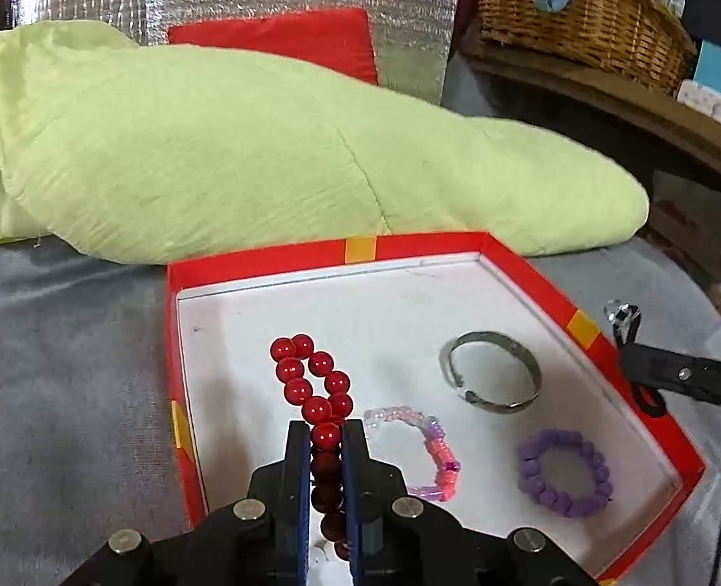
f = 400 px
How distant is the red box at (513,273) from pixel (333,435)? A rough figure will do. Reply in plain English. Around 26 cm, point to point.
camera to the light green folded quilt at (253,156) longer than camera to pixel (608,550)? yep
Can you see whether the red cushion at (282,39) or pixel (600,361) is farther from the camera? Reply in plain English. The more distant is the red cushion at (282,39).
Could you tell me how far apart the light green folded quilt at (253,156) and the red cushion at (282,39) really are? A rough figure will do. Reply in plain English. Around 58 cm.
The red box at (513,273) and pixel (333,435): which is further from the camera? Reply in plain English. That would be the red box at (513,273).
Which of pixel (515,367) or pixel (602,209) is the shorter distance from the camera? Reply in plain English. pixel (515,367)
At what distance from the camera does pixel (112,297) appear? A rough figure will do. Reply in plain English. Roughly 26 cm from the viewpoint.
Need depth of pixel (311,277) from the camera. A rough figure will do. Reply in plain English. About 29 cm.
